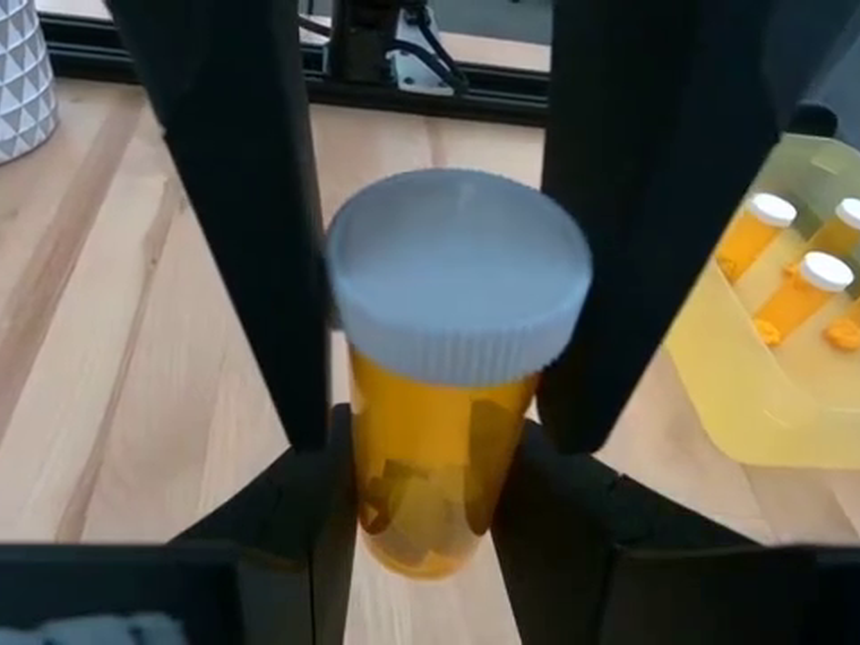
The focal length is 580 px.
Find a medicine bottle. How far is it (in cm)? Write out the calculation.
Position in the image: (825, 276)
Edge pixels: (783, 281), (815, 313)
Size in pixels = sqrt((815 - 783)^2 + (313 - 281)^2) = 45 px
Real size: about 2.6 cm
Depth = focal length * real size / size in pixels = 580 * 2.6 / 45 = 33.5 cm
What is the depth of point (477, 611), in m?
0.245
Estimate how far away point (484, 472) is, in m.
0.073
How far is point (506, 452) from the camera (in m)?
0.073
